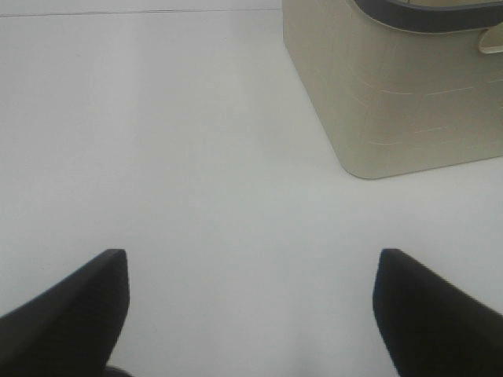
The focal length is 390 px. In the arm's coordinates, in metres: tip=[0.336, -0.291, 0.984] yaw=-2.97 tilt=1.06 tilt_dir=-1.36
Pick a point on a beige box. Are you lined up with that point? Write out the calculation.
Beige box: at (394, 94)
Where the gripper would land if lowered vertically: below the image
Offset right in the image: about 0.121 m
Offset up in the image: about 0.217 m
Image right, in the arm's axes = (cos(yaw), sin(yaw)) = (cos(-2.97), sin(-2.97)) = (-0.985, -0.171)
Image up, in the arm's axes = (-sin(yaw), cos(yaw)) = (0.171, -0.985)
Move = offset right * image right + offset up * image up = 0.121 * (-0.985, -0.171) + 0.217 * (0.171, -0.985) = (-0.082, -0.234) m
Goal = tip + move = (0.336, -0.291) + (-0.082, -0.234) = (0.254, -0.525) m
Distance to move = sqrt((-0.082)^2 + (-0.234)^2) = 0.248 m
Lined up (within 0.02 m)? 0.248 >= 0.02, so no
